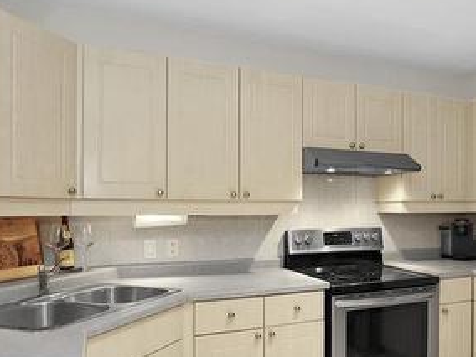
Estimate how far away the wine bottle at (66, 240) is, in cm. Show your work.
Edge pixels: (66, 217), (66, 270)
True size ≈ 29.1 cm
Size in pixels = 270 − 217 = 53 px
Focal length ≈ 420 px
Depth = focal length × true size ÷ size in pixels = 420 × 29.1 ÷ 53 = 230.6 cm
